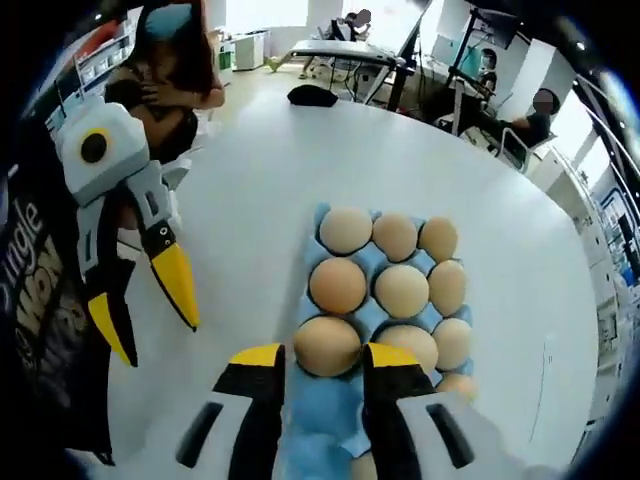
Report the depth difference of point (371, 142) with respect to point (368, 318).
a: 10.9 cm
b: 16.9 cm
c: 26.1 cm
b

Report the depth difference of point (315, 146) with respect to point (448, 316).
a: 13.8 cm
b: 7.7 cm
a

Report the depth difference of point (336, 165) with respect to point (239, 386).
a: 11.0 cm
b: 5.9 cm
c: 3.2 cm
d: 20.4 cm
d

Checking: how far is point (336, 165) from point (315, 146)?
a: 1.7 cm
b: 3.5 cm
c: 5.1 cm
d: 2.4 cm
c

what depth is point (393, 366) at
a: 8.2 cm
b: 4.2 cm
a

